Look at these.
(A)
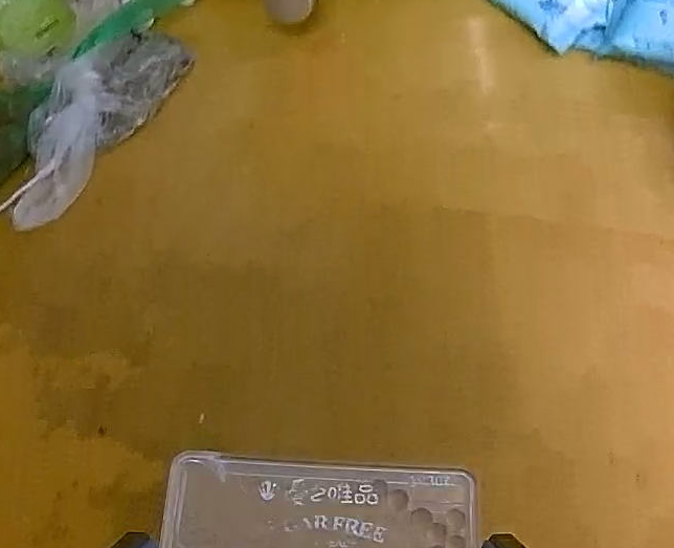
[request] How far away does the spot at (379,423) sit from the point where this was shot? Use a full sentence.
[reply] The distance between the lens and the spot at (379,423) is 31.6 centimeters.
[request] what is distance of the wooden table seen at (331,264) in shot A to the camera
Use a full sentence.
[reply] The wooden table seen at (331,264) in shot A appears at a camera distance of 37.6 centimeters.
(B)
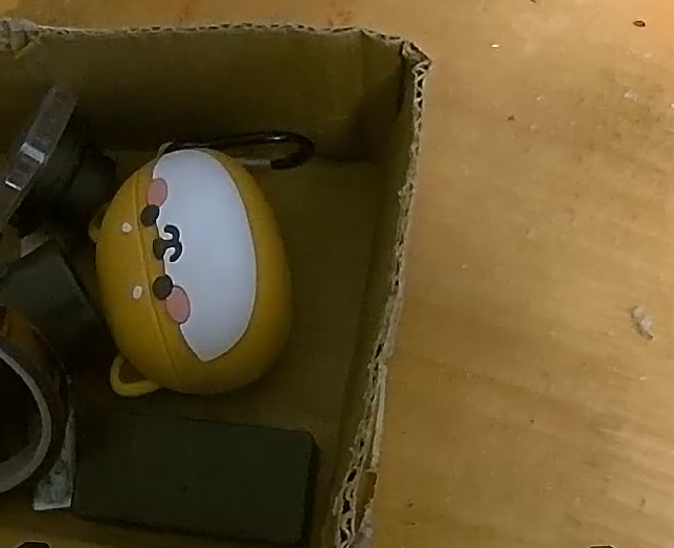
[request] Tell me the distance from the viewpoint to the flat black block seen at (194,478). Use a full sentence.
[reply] Along the camera's viewing axis, the flat black block seen at (194,478) is 21.3 centimeters out.
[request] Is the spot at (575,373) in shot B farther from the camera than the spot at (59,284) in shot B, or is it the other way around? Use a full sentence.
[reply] For the spot at (575,373) in shot B versus the spot at (59,284) in shot B, the deeper object is the spot at (575,373) in shot B.
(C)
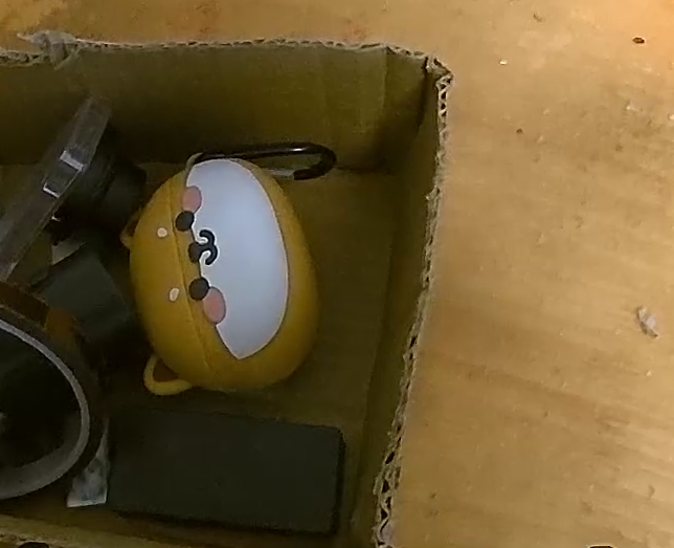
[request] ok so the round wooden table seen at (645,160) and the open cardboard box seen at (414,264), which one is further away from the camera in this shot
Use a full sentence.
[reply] Of the round wooden table seen at (645,160) and the open cardboard box seen at (414,264), the one sitting further away is the round wooden table.
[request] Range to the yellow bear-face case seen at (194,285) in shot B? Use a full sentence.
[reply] As far as I can tell, the yellow bear-face case seen at (194,285) in shot B is 19.8 centimeters from the camera.
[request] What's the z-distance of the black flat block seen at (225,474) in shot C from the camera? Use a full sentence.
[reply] The estimated depth of the black flat block seen at (225,474) in shot C from the camera is 22.3 centimeters.
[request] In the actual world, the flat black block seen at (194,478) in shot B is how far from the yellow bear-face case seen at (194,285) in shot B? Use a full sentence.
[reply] The distance of the flat black block seen at (194,478) in shot B from the yellow bear-face case seen at (194,285) in shot B is about 5.6 centimeters.
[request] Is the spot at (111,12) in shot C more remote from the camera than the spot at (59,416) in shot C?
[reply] Yes.
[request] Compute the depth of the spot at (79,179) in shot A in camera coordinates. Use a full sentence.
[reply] The picture puts the spot at (79,179) in shot A at a depth of 47.1 centimeters.
